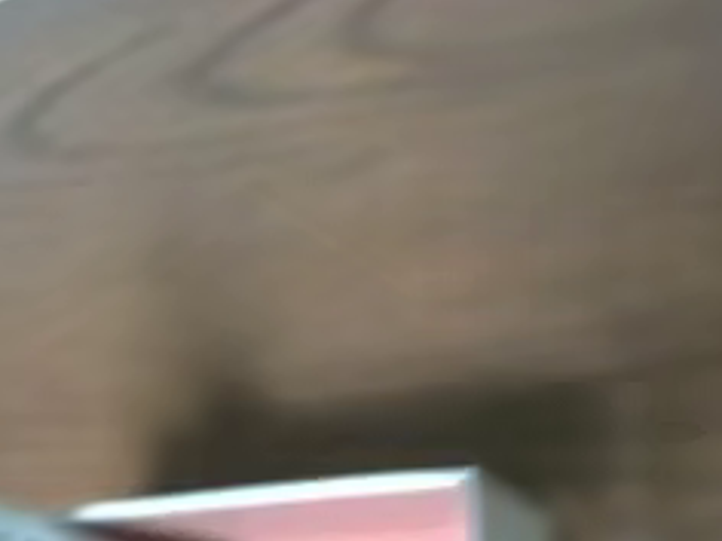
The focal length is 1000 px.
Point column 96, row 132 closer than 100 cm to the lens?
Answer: yep
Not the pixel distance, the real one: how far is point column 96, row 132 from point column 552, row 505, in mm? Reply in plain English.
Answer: In the real scene, point column 96, row 132 and point column 552, row 505 are separated by 313 mm, point to point.
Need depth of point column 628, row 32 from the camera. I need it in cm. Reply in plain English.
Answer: Point column 628, row 32 has a depth from the camera of 42.2 cm.
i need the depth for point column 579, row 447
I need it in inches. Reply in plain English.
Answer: From where the picture was taken, point column 579, row 447 is about 14.3 in away.
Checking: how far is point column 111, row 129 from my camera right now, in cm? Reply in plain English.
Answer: Looking through the camera, point column 111, row 129 is about 52.8 cm away.
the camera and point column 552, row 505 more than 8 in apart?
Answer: yep
